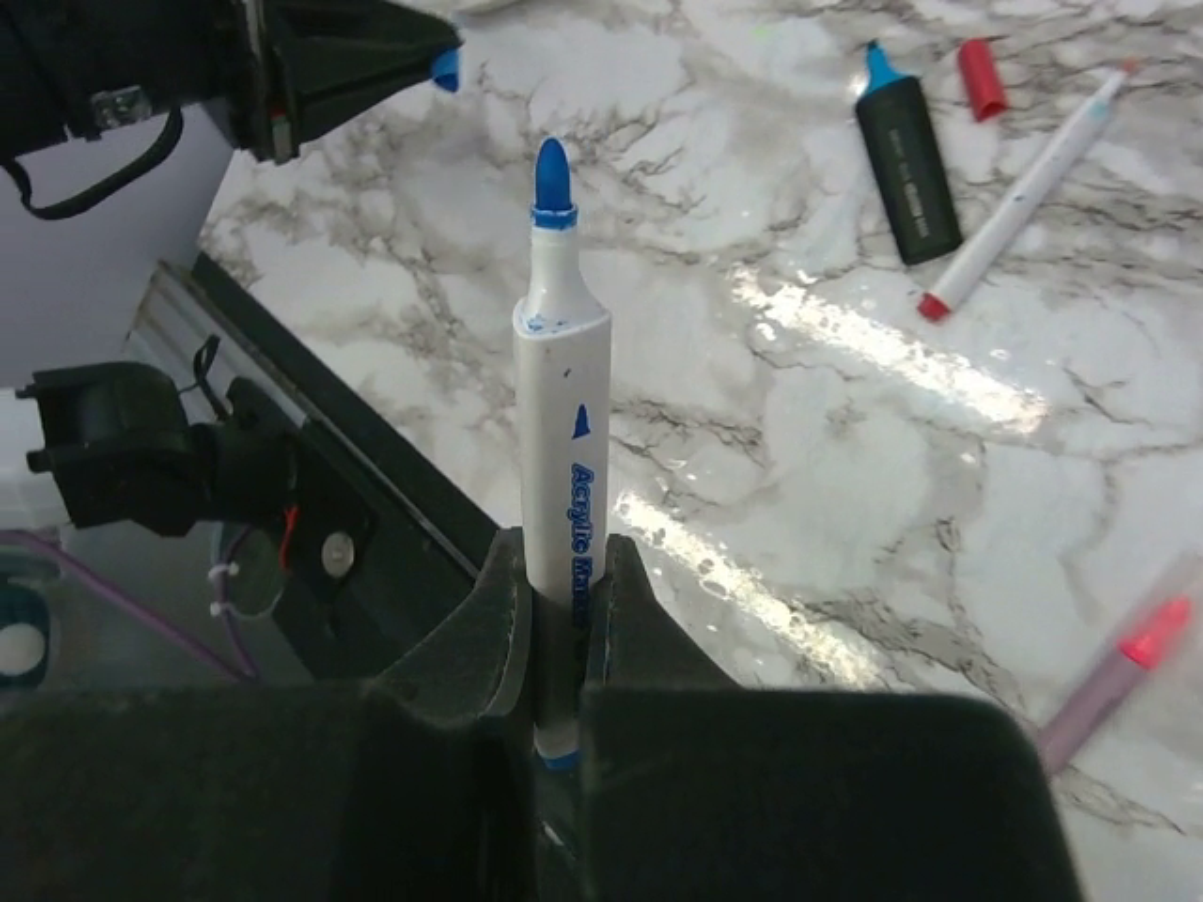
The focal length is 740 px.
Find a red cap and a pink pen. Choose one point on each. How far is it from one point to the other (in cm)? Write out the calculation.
Red cap: at (987, 98), depth ≈ 28.4 cm
Pink pen: at (1147, 647), depth ≈ 23.7 cm
Difference in the image plane ≈ 20.3 cm
Depth difference = 28.4 − 23.7 = 4.7 cm
Straight-line distance = √(difference in the image plane² + depth difference²) = √(20.3² + 4.7²) = 20.8 cm
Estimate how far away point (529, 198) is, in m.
0.422
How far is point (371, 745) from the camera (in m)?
0.036
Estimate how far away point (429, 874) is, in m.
0.047
